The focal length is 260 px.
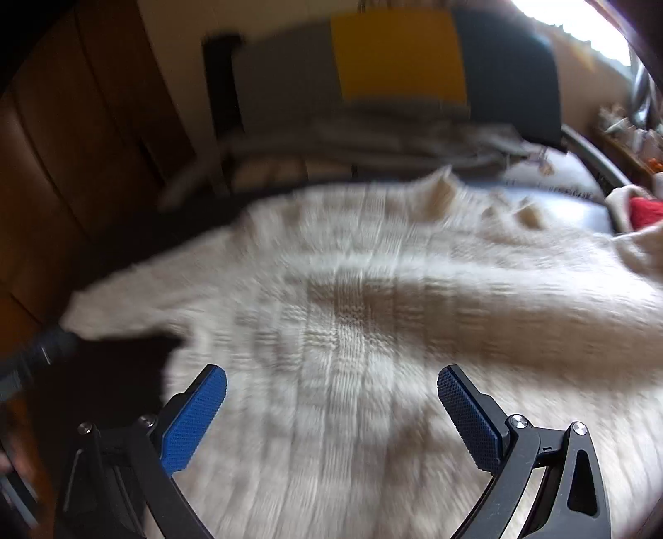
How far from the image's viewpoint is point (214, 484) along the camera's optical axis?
4.74 inches

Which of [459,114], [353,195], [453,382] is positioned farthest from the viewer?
[459,114]

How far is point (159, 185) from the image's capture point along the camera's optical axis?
84.0 centimetres

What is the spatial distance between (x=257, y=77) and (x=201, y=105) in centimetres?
45.6

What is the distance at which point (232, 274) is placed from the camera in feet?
0.73

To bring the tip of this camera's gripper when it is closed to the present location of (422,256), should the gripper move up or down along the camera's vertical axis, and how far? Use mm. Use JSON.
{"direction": "up", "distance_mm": 59}

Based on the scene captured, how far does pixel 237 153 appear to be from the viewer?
26.05 inches

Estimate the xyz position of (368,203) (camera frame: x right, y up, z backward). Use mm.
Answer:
(37, 81, -237)

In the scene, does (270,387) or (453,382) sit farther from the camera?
(270,387)

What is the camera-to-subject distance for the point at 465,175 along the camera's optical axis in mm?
439

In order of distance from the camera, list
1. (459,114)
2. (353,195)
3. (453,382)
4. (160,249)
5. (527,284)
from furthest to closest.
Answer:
(459,114) > (160,249) > (353,195) > (527,284) > (453,382)

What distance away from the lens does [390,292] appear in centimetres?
17.5

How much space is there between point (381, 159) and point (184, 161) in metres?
1.01

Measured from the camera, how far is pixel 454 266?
0.17 metres

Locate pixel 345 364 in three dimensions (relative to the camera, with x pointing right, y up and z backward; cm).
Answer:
(1.0, -5.2, -16.3)

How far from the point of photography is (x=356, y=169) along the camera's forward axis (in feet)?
1.69

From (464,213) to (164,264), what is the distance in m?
0.34

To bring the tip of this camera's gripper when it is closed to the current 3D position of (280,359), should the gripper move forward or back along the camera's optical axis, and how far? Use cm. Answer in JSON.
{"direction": "forward", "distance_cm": 3.9}

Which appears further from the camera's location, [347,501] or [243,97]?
[243,97]

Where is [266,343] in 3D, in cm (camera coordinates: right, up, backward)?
(-4.7, -4.2, -17.8)

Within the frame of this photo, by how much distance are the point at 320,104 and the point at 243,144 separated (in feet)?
0.89

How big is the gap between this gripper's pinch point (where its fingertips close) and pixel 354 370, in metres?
0.04

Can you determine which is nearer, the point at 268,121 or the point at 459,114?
the point at 459,114

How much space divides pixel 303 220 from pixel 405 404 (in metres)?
0.19

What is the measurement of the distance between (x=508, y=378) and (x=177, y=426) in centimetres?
18.2

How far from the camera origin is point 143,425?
0.06 metres

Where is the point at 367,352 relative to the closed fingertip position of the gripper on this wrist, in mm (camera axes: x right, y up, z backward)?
(23, -8, -37)
